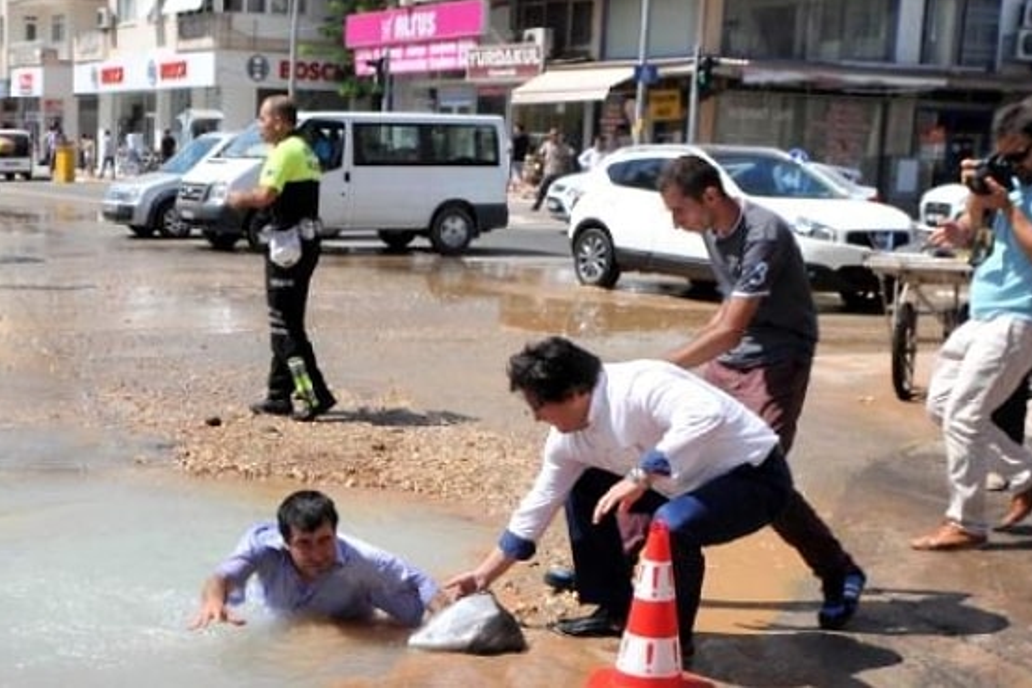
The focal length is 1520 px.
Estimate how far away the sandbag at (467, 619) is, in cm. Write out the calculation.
Opposite edges: (407, 639), (525, 639)
Actual size ~ 37.8 cm
Size in pixels = 525 - 407 = 118 px
Distance from the camera = focal length * actual size / size in pixels = 1520 * 37.8 / 118 = 486.9 cm
